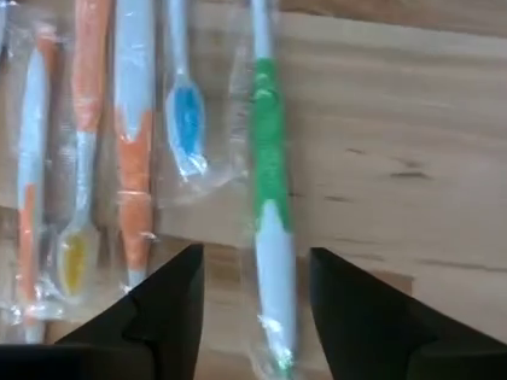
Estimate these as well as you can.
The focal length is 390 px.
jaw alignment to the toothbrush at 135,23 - 2 in left; 3 in up
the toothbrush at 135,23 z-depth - 5 in
